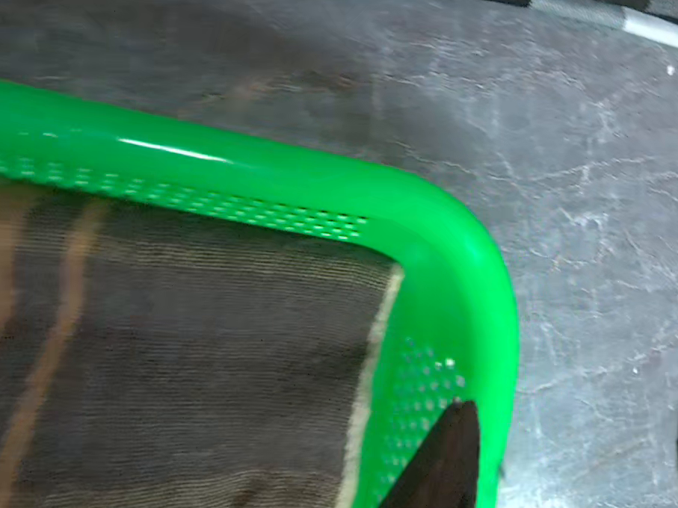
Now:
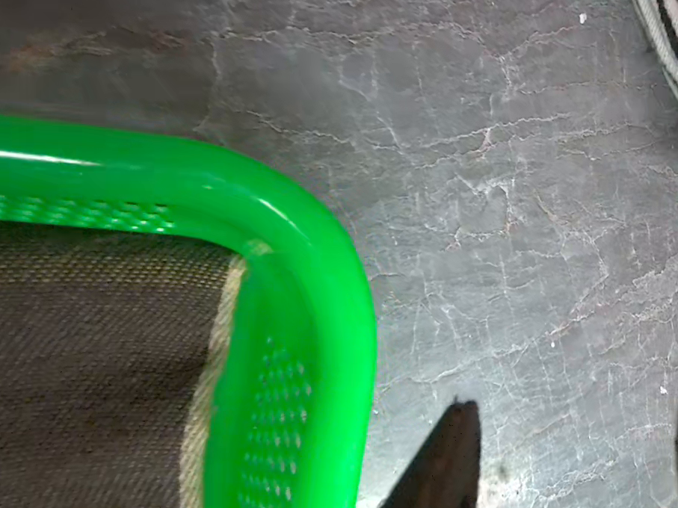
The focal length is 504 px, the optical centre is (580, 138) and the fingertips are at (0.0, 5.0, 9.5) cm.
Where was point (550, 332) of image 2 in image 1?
[633, 358]
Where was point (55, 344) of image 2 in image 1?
[265, 325]
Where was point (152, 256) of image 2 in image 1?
[339, 259]
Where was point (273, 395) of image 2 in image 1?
[417, 385]
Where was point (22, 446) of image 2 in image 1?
[237, 404]
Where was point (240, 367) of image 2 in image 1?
[387, 360]
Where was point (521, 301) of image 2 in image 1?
[609, 326]
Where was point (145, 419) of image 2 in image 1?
[325, 393]
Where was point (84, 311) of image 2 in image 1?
[289, 299]
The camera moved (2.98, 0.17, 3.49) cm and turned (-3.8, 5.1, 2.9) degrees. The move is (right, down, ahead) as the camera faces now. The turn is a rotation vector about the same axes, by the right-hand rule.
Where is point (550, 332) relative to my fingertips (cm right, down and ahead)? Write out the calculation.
Same point in image 1: (633, 358)
Lens distortion: small
With the camera's turn undone = (633, 358) rotated by (3.8, -5.1, -2.9) degrees = (597, 316)
Disparity in x = 597 - 550 = 47 px
Pixels from centre = 597 - 580 = 17 px
Depth = (focal length * move right - pixels from centre * move ahead) / disparity = (504 * 2.98 - 17 * 3.49) / 47 = (1501.92 - 59.33) / 47 = 1442.59 / 47 = 30.7 cm
Right of the camera ≈ -1.8 cm
Down from the camera ≈ 11.0 cm
From the fingertips = (right, down, depth) - fingertips = (-1.8, 11.0, 30.7) - (0.0, 5.0, 9.5) = (-1.8, 6.0, 21.2) cm
If I closed now, would that point be between the fingertips? no
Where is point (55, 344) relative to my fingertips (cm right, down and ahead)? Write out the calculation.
Same point in image 1: (265, 325)
Lens distortion: small
With the camera's turn undone = (265, 325) rotated by (3.8, -5.1, -2.9) degrees = (217, 315)
Disparity in x = 217 - 55 = 162 px
Pixels from centre = 217 - 580 = -363 px
Depth = (focal length * move right - pixels from centre * move ahead) / disparity = (504 * 2.98 - (-363) * 3.49) / 162 = (1501.92 - (-1266.87)) / 162 = 2768.79 / 162 = 17.1 cm
Right of the camera ≈ -17.9 cm
Down from the camera ≈ 6.6 cm
From the fingertips = (right, down, depth) - fingertips = (-17.9, 6.6, 17.1) - (0.0, 5.0, 9.5) = (-17.9, 1.6, 7.6) cm
If I closed now, would that point be between the fingertips? no
